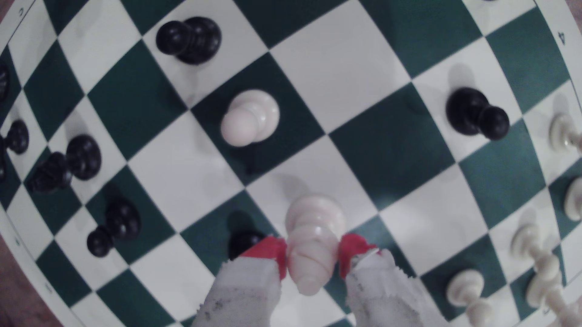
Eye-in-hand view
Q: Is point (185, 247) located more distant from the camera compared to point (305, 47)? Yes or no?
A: Yes
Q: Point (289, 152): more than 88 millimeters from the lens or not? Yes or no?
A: Yes
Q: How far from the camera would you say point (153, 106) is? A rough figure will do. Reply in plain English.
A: Somewhere near 135 millimeters.
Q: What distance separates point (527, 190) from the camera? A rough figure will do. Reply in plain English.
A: 140 millimeters.
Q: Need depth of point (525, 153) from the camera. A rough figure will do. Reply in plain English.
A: Approximately 135 millimeters.
